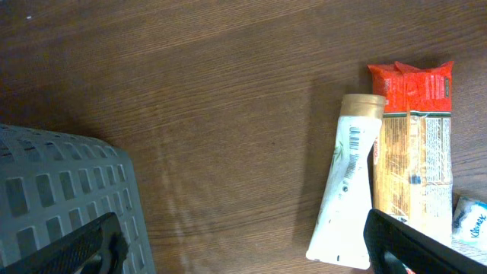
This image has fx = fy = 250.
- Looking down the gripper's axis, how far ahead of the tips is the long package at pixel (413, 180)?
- 16 cm.
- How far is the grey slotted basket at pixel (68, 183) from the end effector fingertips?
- 20 cm.
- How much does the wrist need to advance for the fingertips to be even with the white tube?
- 15 cm.
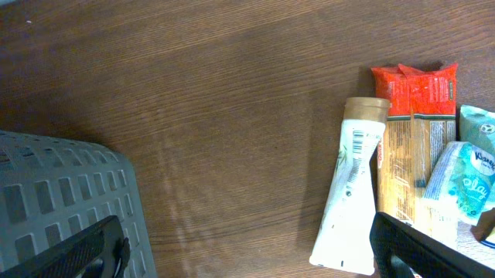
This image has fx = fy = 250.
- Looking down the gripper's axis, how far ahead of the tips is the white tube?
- 15 cm.
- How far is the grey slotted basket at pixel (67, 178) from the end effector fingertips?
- 20 cm.
